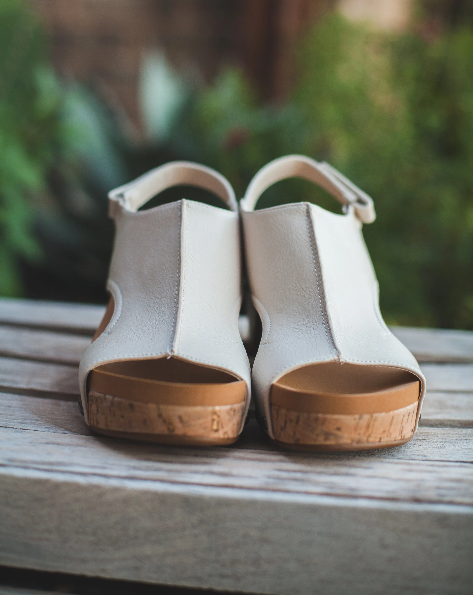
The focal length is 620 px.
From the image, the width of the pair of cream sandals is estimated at 19 cm.
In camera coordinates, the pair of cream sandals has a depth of 36 cm.
